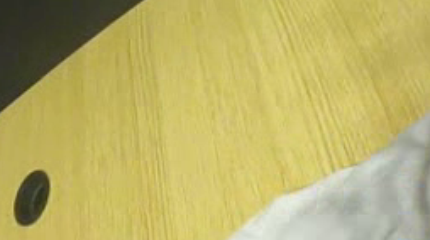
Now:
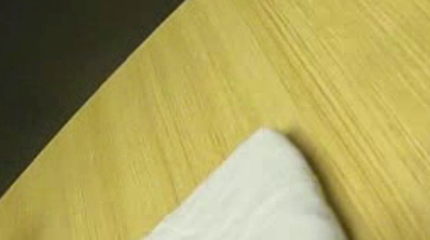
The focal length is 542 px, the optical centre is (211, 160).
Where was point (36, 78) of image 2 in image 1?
out of view
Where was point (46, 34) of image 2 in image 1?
out of view
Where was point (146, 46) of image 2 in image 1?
out of view
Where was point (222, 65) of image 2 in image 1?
out of view
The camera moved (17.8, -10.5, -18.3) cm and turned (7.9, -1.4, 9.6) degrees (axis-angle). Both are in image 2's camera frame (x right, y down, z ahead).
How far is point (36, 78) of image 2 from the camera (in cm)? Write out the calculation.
Match in image 1: out of view, so can't triangulate
Depth ≈ 54.7 cm
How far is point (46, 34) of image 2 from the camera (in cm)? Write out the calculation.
Match in image 1: out of view, so can't triangulate
Depth ≈ 50.3 cm
